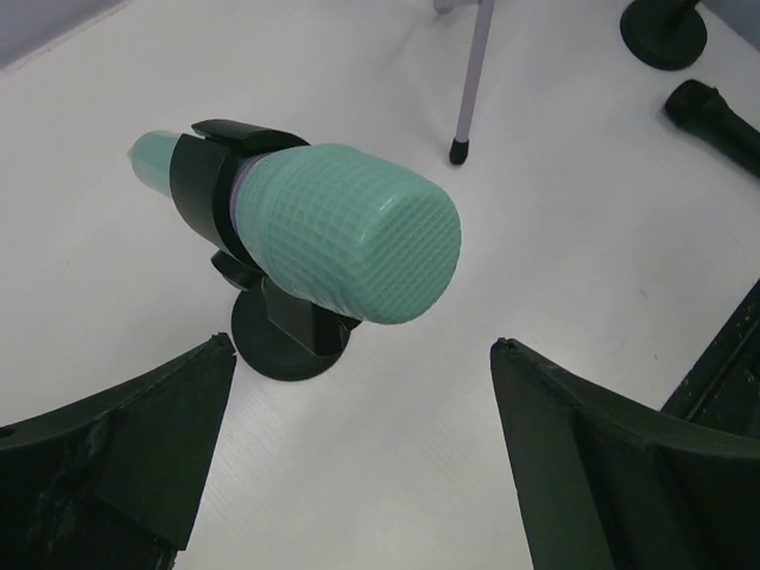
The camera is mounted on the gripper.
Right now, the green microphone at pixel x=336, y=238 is 2.0 in from the gripper tips.
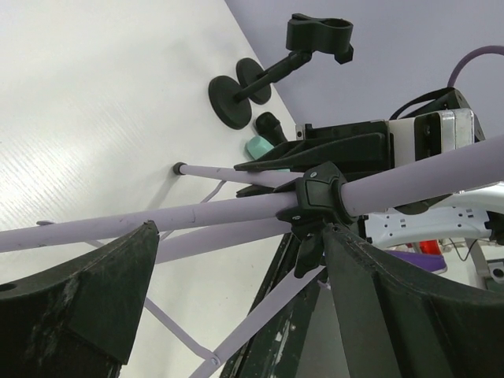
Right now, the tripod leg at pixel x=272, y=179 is 4.4 in from the gripper tips.
